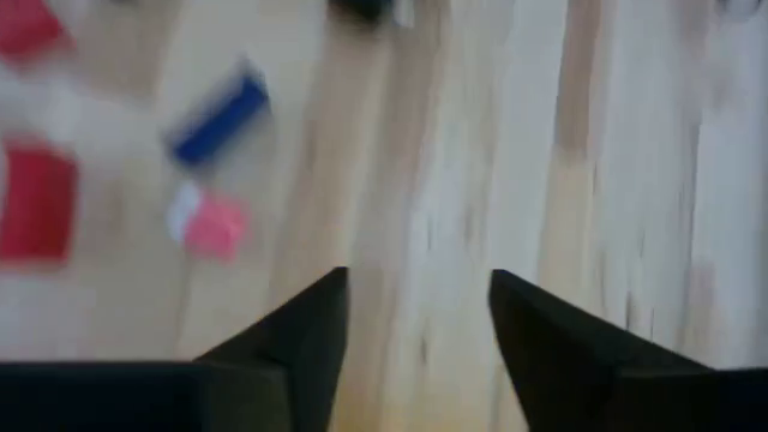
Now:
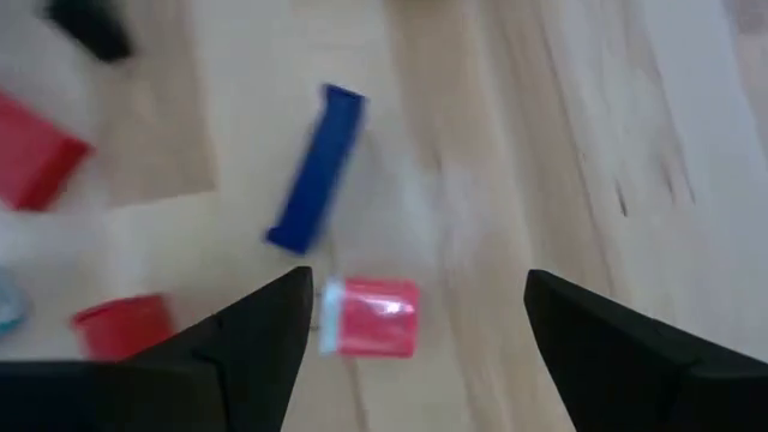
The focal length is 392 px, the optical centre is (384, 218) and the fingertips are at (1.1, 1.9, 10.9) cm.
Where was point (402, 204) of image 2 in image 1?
[274, 169]
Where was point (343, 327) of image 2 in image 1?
[190, 223]
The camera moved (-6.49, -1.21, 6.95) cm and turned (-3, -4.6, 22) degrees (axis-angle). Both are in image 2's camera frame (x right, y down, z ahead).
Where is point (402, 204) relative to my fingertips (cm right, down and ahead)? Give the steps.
Same point in image 1: (274, 169)
Lens distortion: small
With the camera's turn undone = (274, 169) rotated by (3, 4.6, -22) degrees = (292, 188)
Disparity in x = 292 - 402 = -110 px
Pixels from centre = 292 - 384 = -92 px
Depth = (focal length * move right - pixels from centre * move ahead) / disparity = (392 * (-6.49) - (-92) * 6.95) / (-110) = (-2544.08 - (-639.4)) / (-110) = -1904.68 / (-110) = 17.3 cm
Right of the camera = (x - centre x) * depth / focal length = (402 - 384) * 17.3 / 392 = 0.8 cm
Down from the camera = (y - centre y) * depth / focal length = (204 - 218) * 17.3 / 392 = -0.6 cm
Offset = (right, down, depth) - fingertips = (0.8, -0.6, 17.3) - (1.1, 1.9, 10.9) = (-0.3, -2.5, 6.4) cm
Between the fingers? no
